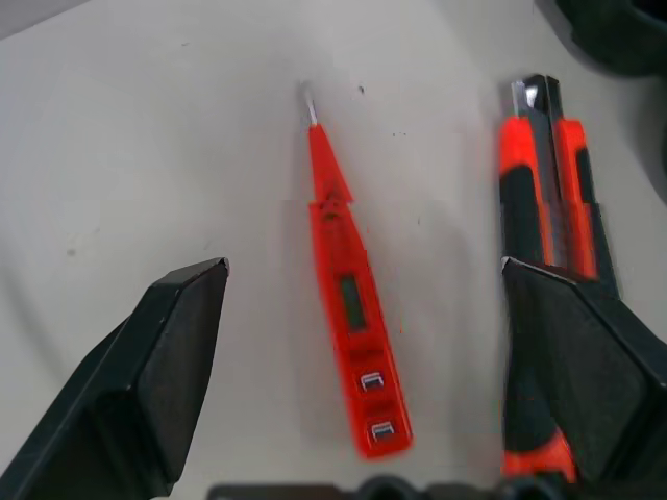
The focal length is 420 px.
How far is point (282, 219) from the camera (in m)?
0.141
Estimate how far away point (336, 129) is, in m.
0.148
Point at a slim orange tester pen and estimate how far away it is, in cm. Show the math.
Position in the image: (346, 286)
Opposite edges: (308, 130), (387, 454)
Apparent size = √((387 − 308)² + (454 − 130)²) = 333 px
Actual size ≈ 10.9 cm
Depth = focal length × actual size ÷ apparent size = 420 × 10.9 ÷ 333 = 13.7 cm
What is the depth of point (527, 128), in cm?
14.3
